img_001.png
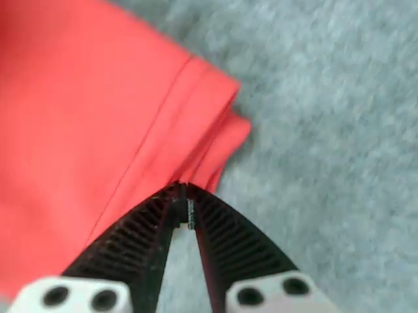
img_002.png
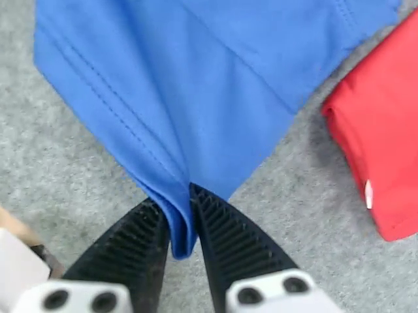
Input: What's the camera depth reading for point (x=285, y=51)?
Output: Roughly 18.1 cm.
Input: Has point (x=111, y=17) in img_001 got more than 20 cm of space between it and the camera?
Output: No.
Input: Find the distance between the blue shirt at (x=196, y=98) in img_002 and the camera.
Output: Roughly 17.6 cm.
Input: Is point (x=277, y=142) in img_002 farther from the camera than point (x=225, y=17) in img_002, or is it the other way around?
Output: Point (x=277, y=142) in img_002.
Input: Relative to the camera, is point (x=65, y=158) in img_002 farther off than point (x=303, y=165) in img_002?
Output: No.
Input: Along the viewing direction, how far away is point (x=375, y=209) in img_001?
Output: Roughly 15.8 cm.
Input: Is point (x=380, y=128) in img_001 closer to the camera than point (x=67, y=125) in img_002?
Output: Yes.
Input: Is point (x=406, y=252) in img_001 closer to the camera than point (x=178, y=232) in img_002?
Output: No.
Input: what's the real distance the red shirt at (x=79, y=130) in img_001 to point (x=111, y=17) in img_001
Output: Roughly 5.3 cm.
